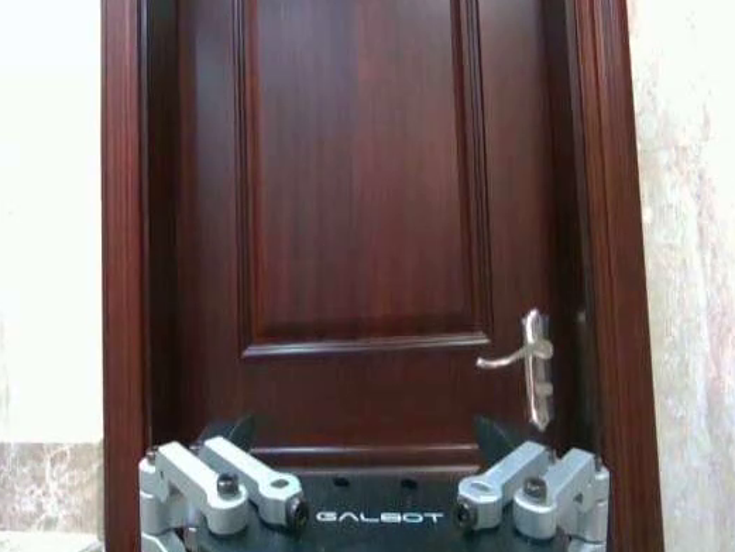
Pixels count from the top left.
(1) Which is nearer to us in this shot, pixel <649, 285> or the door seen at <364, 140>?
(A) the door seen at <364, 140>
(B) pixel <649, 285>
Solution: B
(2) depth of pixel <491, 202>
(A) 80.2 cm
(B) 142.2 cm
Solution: A
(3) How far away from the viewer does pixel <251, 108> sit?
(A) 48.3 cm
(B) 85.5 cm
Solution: B
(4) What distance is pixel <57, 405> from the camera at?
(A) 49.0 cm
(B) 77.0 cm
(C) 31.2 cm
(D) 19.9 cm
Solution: B
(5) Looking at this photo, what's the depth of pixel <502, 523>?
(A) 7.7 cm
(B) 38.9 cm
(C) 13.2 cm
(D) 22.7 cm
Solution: C
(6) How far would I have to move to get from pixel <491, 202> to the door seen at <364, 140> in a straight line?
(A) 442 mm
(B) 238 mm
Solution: B
